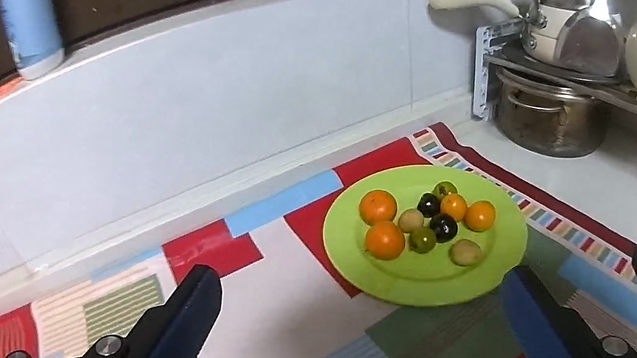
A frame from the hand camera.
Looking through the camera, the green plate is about 35 cm away.
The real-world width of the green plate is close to 22 cm.
